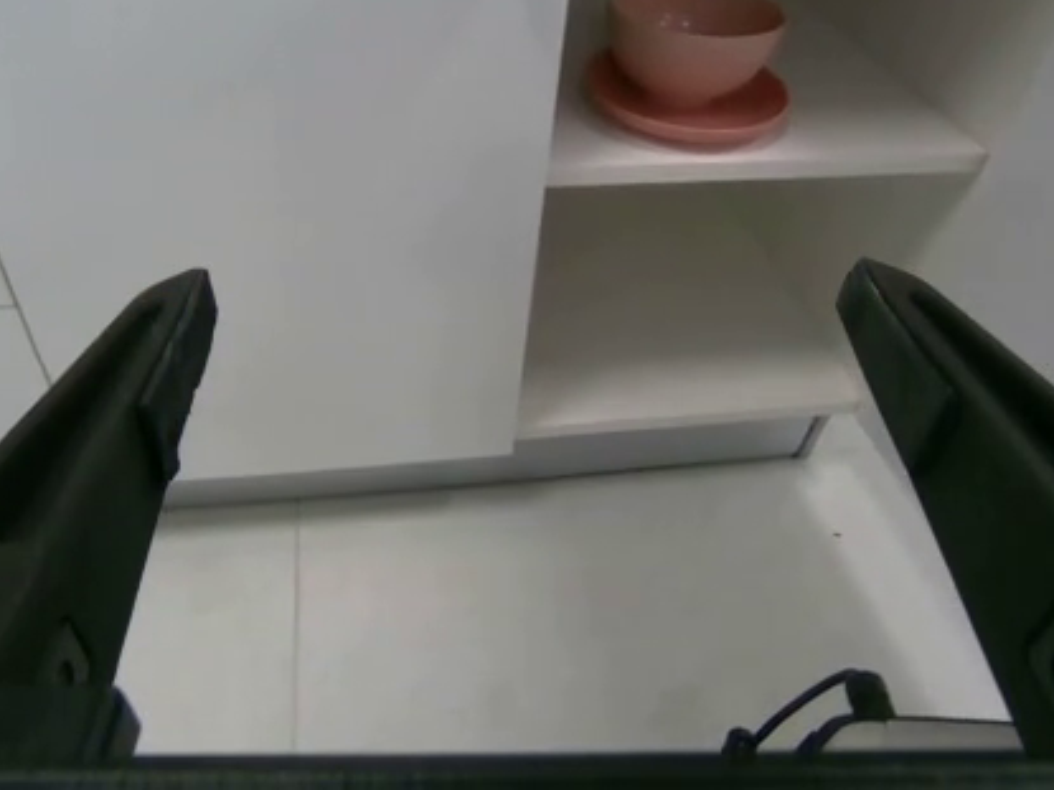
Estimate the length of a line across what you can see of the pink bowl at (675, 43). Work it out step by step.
True size ≈ 12.3 cm
Endpoints: (613, 43), (775, 43)
Size in the image = 775 - 613 = 162 px
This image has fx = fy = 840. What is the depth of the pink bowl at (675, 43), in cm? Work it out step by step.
Depth = focal length * true size / size in the image = 840 * 12.3 / 162 = 63.8 cm
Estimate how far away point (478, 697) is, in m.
0.729
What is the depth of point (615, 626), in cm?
78.4
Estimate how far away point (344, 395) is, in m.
0.694
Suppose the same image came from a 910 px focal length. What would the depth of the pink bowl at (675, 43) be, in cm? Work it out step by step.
Depth = focal length * true size / size in the image = 910 * 12.3 / 162 = 69.1 cm
